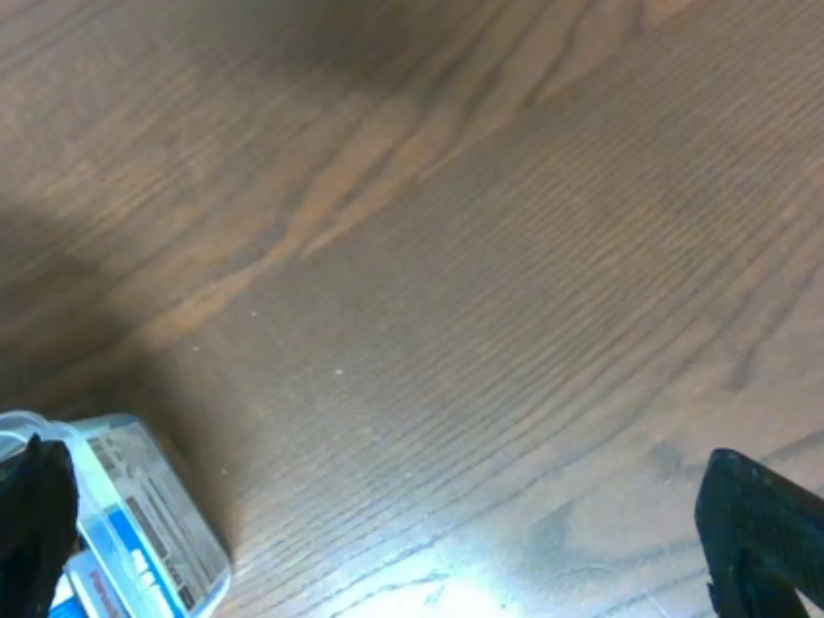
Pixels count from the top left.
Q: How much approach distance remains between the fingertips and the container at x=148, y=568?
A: 120 mm
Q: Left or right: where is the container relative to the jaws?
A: left
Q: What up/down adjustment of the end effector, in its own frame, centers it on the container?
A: down by 161 mm
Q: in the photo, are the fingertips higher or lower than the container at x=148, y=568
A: higher
